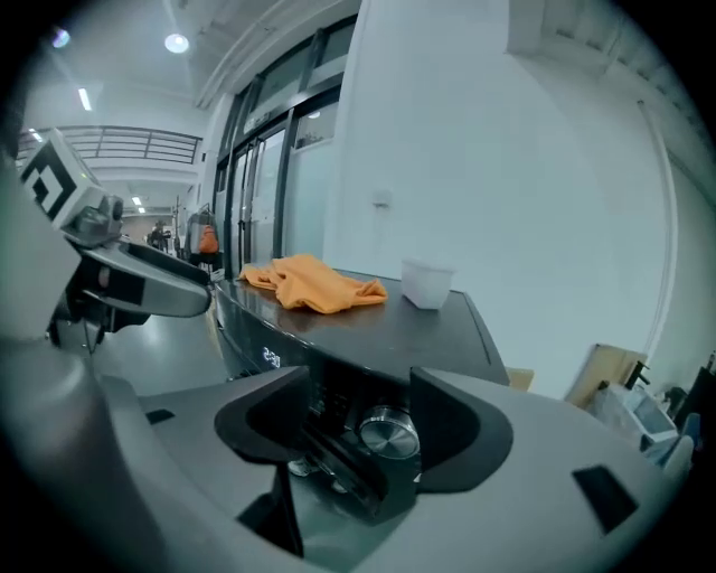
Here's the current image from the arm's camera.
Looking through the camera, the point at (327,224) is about 3.5 ft away.
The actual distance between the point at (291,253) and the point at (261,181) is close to 3.9 ft.
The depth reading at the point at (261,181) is 6.2 ft.
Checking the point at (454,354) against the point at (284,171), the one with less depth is the point at (454,354).
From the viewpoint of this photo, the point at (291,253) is 5.9 ft away.
